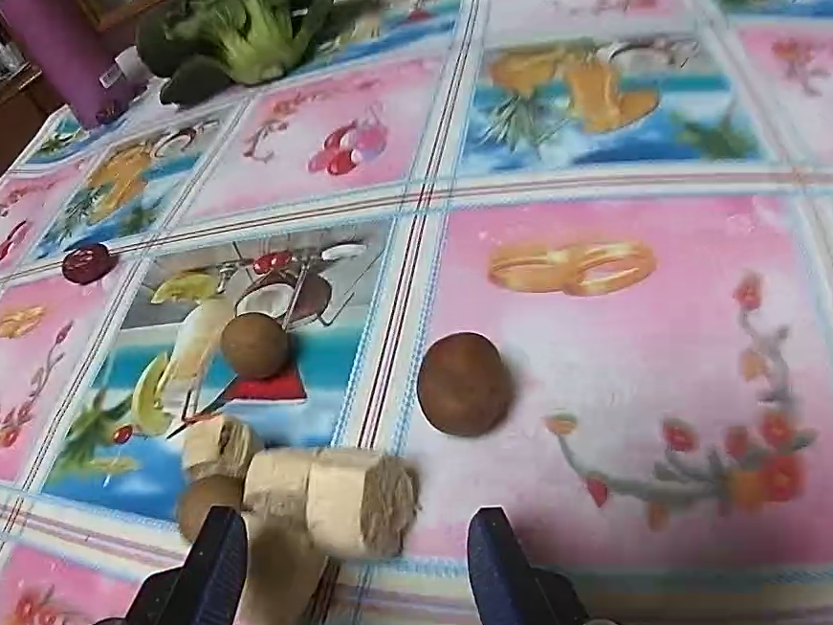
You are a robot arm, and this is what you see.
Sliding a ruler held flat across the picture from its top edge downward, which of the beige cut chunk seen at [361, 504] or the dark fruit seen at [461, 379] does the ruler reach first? the dark fruit
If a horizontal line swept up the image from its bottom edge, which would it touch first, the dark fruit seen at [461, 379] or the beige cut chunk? the beige cut chunk
